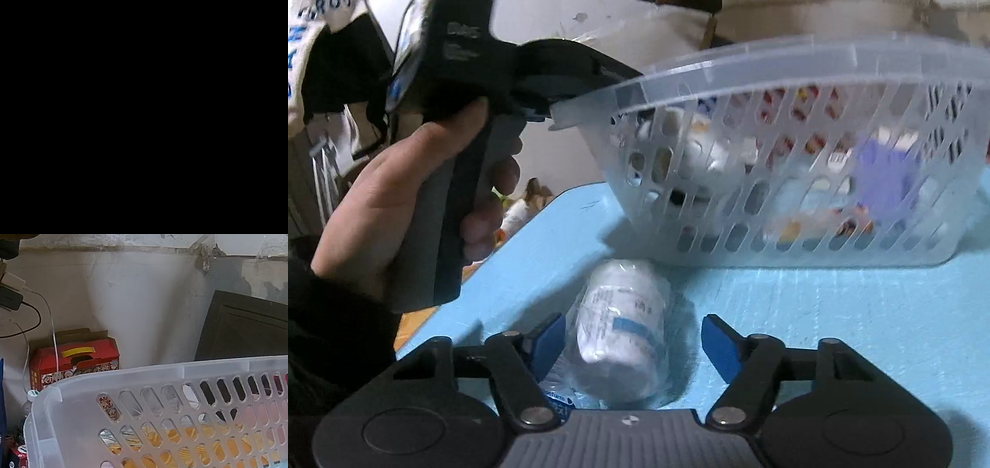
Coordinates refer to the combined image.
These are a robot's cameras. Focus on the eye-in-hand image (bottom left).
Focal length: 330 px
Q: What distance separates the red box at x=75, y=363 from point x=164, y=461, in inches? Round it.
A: 26 in
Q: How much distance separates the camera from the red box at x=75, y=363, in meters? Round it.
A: 0.86 m
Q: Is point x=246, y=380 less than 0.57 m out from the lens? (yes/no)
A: yes
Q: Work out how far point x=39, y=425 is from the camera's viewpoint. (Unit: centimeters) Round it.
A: 16 cm
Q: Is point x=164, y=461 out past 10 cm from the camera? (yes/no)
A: yes
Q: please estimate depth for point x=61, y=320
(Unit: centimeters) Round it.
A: 87 cm
